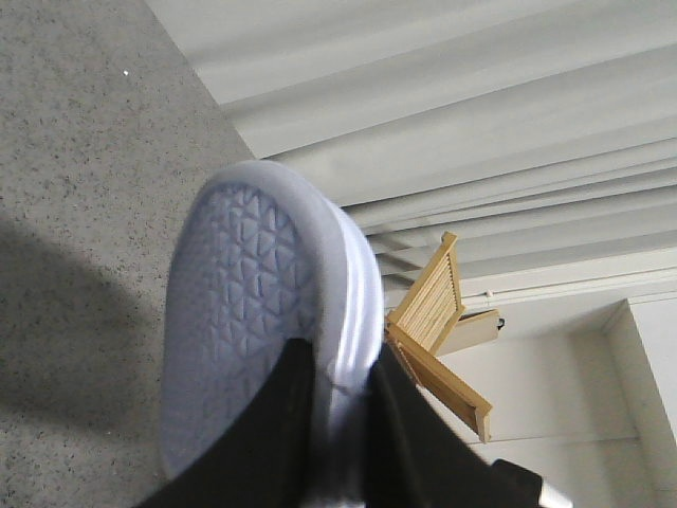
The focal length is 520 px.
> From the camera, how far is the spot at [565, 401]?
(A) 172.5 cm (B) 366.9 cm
A
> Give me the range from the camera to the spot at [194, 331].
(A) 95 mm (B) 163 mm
B
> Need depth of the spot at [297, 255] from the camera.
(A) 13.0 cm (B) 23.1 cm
A
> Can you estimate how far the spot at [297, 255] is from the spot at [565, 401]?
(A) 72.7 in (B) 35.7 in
A
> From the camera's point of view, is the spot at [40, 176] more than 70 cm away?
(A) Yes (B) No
B
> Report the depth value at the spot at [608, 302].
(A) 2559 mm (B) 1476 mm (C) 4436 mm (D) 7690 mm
B
